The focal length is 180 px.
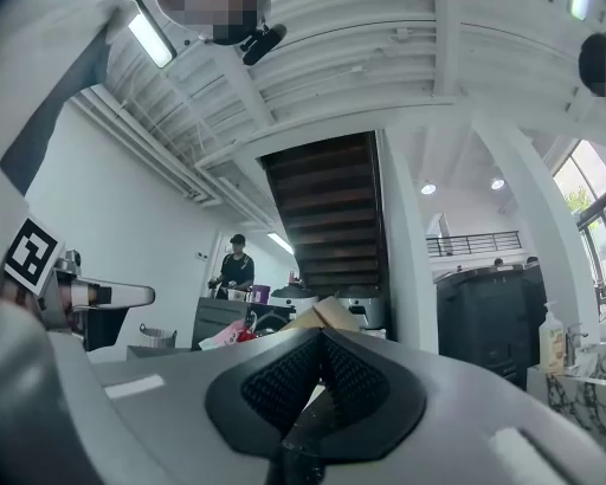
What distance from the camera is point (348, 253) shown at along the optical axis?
236.9cm

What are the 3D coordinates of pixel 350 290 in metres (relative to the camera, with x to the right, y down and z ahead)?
(0.475, 0.482, 1.706)

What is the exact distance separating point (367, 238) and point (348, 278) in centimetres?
74.5

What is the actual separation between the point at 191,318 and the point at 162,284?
0.59m

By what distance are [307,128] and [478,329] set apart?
191.9 cm

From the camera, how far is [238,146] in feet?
5.48

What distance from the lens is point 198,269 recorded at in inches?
94.55

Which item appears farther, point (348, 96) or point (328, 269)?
point (328, 269)

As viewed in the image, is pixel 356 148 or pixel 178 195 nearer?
pixel 356 148

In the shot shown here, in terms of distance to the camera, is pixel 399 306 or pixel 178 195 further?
pixel 178 195

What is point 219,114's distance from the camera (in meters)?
1.55

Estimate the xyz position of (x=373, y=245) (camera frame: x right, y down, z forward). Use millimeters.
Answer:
(939, 39, 2267)

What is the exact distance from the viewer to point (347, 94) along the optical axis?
1273 millimetres

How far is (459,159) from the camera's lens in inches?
143.11

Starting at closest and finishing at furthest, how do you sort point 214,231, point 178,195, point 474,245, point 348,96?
point 348,96 → point 178,195 → point 214,231 → point 474,245

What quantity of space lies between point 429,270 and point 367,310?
85.7 centimetres

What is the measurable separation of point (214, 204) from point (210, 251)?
0.72 meters

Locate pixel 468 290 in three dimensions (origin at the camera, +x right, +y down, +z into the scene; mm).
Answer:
(896, 266, 722)

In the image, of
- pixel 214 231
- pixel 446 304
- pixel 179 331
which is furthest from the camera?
pixel 214 231

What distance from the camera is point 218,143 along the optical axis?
5.589 feet

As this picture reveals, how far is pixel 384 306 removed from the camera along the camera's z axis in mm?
1625

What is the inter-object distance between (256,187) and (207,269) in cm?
139.4

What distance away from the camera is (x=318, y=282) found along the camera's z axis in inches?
107.83
